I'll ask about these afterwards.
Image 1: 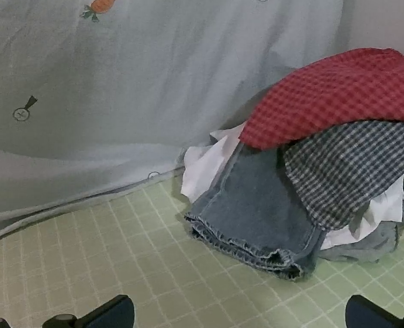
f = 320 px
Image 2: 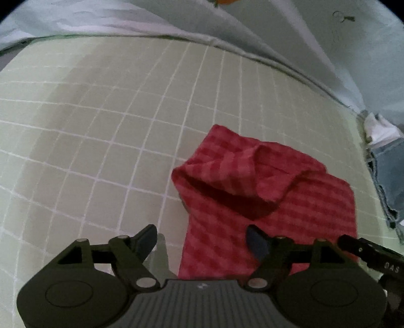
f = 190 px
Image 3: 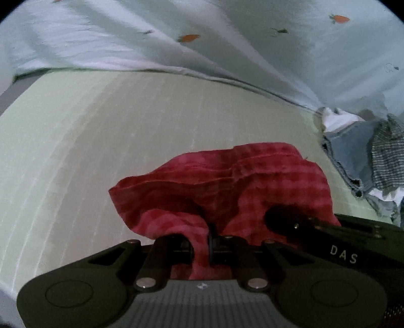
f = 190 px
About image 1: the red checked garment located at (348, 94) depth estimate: 409 mm
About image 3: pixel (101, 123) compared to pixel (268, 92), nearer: Pixel (101, 123)
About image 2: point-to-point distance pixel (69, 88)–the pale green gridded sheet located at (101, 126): 110 mm
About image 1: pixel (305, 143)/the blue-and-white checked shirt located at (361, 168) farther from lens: Pixel (305, 143)
